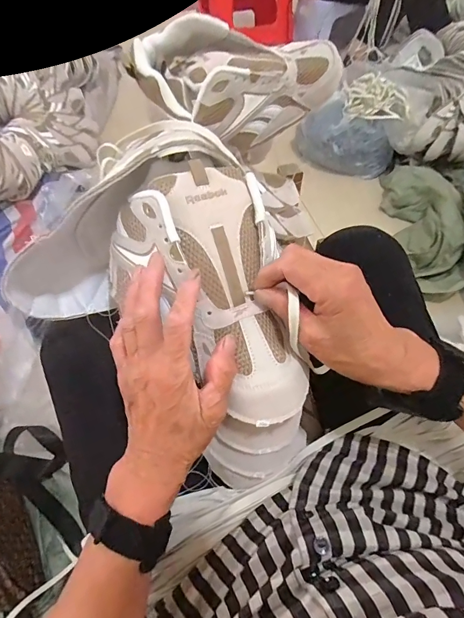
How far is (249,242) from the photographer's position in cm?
30.7

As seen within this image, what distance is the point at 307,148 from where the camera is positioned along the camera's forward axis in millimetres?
1280

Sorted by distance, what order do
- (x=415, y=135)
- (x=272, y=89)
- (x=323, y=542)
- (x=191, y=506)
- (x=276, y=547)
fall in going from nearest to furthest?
(x=323, y=542) → (x=276, y=547) → (x=191, y=506) → (x=272, y=89) → (x=415, y=135)

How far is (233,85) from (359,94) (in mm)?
1044

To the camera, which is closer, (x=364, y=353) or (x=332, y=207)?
(x=364, y=353)

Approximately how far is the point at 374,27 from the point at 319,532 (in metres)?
2.074

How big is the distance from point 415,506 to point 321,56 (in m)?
0.478

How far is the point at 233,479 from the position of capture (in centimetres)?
34.9

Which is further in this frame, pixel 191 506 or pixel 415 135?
pixel 415 135

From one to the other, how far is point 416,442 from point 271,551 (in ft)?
0.543

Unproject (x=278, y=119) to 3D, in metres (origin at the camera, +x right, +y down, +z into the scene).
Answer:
(0.056, -0.227, 0.437)

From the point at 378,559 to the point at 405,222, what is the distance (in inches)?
43.91

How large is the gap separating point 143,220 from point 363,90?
1.213 meters

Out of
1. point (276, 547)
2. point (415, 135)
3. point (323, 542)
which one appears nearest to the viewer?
point (323, 542)

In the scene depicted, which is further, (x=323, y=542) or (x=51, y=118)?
(x=51, y=118)

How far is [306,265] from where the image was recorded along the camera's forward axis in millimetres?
262

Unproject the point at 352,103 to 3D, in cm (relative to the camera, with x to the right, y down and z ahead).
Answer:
(39.0, -66.6, 118.3)

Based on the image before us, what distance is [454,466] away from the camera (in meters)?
0.335

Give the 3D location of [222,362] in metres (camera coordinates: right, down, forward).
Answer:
(-0.007, 0.039, 0.268)

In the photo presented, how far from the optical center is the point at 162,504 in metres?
0.261

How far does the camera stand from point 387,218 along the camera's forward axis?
117.4 centimetres

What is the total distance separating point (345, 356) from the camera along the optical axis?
0.266 metres

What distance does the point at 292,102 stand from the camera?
1.419ft
